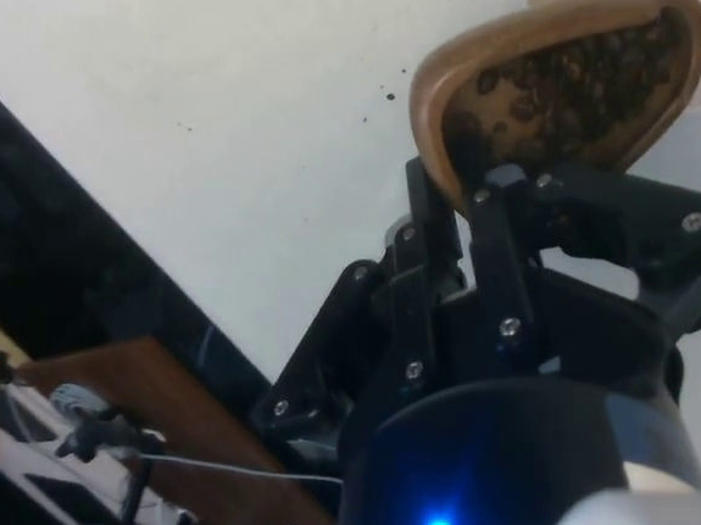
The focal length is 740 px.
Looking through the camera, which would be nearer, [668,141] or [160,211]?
[668,141]

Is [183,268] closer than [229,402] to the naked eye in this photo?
Yes

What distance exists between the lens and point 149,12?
48.2 cm

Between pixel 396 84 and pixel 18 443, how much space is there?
127.5 centimetres

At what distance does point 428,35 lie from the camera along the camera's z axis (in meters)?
0.404

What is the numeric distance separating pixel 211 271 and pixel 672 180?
395 millimetres

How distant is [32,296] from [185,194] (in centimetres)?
95.1

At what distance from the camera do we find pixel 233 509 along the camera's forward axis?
115.2 cm

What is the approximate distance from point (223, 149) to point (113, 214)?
174 mm

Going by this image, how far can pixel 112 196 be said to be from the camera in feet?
2.113

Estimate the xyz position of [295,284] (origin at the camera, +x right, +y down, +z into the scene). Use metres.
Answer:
(-0.046, 0.018, 0.617)

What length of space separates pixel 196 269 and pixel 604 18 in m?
0.505

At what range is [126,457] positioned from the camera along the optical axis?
3.880 ft

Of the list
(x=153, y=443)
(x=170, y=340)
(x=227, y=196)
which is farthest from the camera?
(x=153, y=443)

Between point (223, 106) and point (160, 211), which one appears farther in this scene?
point (160, 211)

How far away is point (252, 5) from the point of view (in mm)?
443

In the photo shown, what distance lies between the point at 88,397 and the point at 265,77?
0.739 m

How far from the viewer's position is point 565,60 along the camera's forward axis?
0.228 metres

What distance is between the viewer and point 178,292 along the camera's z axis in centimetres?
71.6

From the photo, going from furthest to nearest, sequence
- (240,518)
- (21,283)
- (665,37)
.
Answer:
(21,283) > (240,518) > (665,37)

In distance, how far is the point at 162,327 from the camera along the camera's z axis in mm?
894

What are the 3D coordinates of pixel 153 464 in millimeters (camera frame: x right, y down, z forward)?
(-285, 292, 1073)

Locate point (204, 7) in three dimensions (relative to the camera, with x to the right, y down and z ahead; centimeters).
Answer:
(-8.9, -15.5, 46.0)
